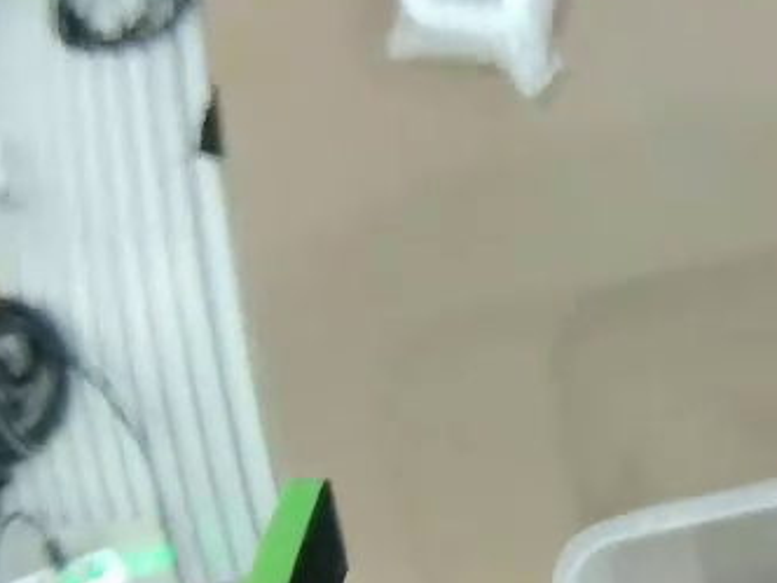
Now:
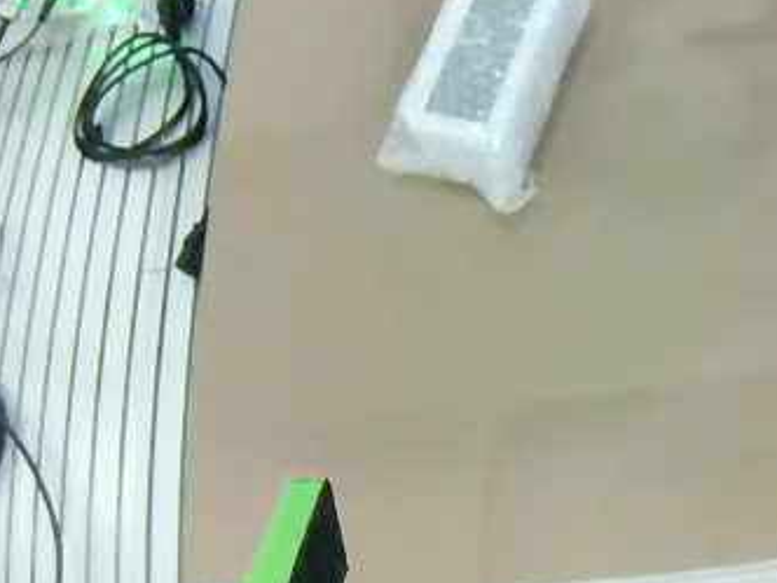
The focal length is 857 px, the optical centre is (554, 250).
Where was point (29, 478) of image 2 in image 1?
[99, 398]
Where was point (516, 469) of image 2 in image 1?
[586, 357]
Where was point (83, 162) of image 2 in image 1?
[69, 57]
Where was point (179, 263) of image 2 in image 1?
[199, 151]
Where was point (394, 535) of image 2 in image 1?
[478, 435]
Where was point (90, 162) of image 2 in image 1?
[76, 56]
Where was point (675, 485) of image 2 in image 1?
[743, 357]
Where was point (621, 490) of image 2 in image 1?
[691, 366]
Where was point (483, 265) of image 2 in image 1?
[520, 146]
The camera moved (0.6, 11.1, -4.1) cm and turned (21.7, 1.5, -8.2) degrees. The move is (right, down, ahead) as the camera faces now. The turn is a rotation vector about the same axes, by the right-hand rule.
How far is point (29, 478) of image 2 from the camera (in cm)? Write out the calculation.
Match in image 1: (99, 398)
Lens distortion: too large to triangulate
Depth by eye ≈ 62.2 cm
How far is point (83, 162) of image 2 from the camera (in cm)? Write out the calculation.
Match in image 1: (69, 57)
Lens distortion: too large to triangulate
Depth by eye ≈ 74.9 cm
